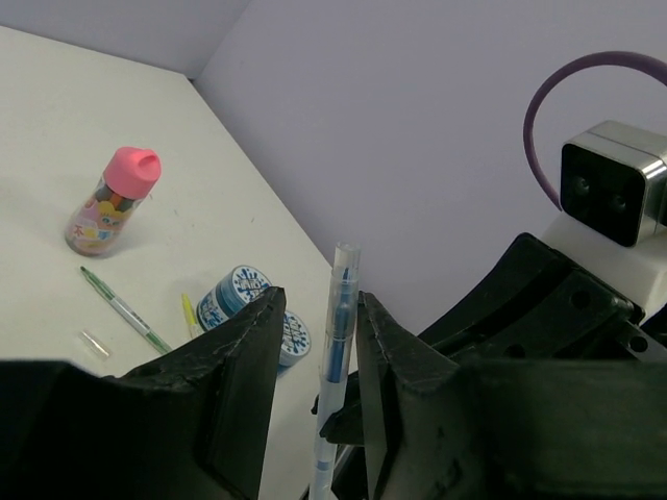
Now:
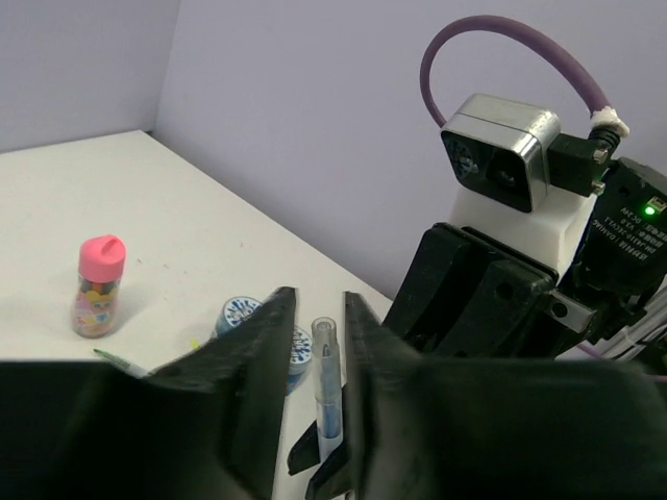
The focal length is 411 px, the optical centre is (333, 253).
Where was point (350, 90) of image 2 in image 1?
[410, 109]
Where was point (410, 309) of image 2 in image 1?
moved
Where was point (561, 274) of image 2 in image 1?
moved
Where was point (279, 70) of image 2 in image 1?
[347, 67]
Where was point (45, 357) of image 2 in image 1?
[26, 256]
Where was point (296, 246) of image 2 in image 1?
[303, 241]
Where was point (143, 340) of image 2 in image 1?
[135, 276]
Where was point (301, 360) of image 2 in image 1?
[296, 353]
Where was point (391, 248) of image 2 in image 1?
[394, 275]
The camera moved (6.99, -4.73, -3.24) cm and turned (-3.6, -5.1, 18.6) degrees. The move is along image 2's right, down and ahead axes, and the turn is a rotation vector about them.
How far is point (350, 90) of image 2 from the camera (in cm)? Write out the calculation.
Match in image 1: (410, 109)
Lens distortion: small
Without the rotation = (410, 109) rotated by (3.6, 5.1, -18.6) degrees = (394, 53)
Disparity in x = 394 - 350 = 44 px
Pixels from centre = 394 - 333 = 61 px
Depth = (focal length * move right - pixels from centre * move ahead) / disparity = (411 * 6.99 - 61 * (-3.24)) / 44 = (2872.89 - (-197.64)) / 44 = 3070.53 / 44 = 69.8 cm
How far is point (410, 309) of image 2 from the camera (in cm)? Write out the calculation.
Match in image 1: it moved, so can't triangulate
Estimated depth: about 18.8 cm
